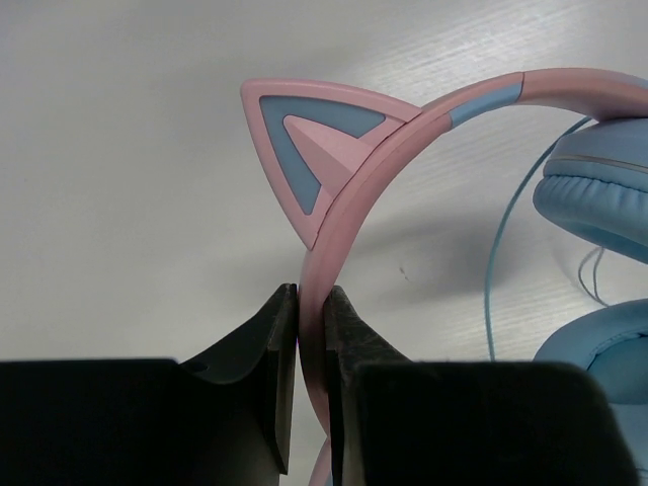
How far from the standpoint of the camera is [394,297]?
301mm

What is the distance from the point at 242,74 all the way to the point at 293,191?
0.698 ft

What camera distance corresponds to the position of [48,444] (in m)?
0.030

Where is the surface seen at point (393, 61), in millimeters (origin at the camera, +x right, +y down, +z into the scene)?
(47, -133, 279)

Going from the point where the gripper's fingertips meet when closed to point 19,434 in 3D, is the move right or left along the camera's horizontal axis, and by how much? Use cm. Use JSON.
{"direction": "left", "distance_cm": 1.8}

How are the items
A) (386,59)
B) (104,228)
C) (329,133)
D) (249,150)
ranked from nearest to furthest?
(329,133) → (386,59) → (249,150) → (104,228)

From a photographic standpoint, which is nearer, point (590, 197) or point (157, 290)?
point (590, 197)

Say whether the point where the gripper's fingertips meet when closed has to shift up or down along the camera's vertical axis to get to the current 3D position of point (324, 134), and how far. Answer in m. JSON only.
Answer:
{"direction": "up", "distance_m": 0.050}

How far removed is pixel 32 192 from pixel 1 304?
10.5 centimetres

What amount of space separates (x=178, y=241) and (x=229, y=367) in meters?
0.264

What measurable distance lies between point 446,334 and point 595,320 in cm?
13.7

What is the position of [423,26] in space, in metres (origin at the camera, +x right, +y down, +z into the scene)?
(0.068, -0.155, 0.274)

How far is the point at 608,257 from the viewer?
27.8 cm

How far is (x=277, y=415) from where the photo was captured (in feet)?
0.289

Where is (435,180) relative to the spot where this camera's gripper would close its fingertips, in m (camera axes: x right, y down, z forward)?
(0.085, -0.065, 0.137)

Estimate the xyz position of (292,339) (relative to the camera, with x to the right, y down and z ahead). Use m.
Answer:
(-0.010, 0.027, 0.119)

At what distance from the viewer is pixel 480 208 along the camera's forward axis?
0.285 m

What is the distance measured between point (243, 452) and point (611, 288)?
0.307 metres

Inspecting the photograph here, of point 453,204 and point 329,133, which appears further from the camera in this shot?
point 453,204

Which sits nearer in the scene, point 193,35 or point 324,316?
point 324,316

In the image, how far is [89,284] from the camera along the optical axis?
330 millimetres

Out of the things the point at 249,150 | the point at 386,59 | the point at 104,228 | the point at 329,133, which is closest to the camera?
the point at 329,133

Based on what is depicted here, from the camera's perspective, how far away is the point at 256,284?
0.313m

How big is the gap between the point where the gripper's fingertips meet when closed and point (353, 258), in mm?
154

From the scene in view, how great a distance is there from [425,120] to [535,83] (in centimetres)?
3.4

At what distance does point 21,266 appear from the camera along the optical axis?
336 mm

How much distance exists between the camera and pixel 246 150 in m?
0.300
